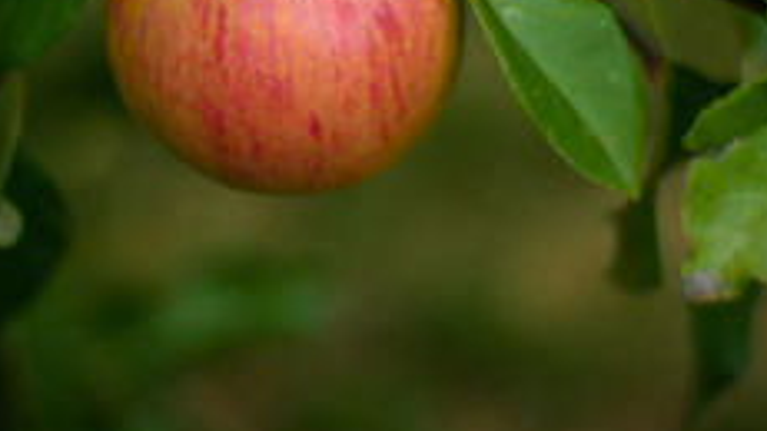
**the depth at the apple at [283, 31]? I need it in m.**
0.285 m

